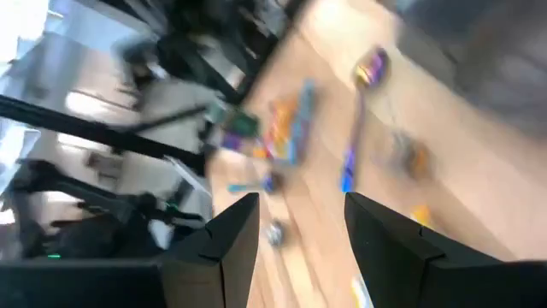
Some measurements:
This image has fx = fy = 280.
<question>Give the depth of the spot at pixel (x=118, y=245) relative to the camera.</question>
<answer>122.3 centimetres</answer>
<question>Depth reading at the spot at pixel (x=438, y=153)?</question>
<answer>26.9 centimetres</answer>
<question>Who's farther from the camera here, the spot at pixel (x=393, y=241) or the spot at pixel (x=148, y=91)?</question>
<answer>the spot at pixel (x=148, y=91)</answer>
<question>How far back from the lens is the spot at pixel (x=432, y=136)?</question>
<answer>27.8 centimetres</answer>
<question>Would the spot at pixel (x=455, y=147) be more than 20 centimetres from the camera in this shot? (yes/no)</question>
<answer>yes</answer>
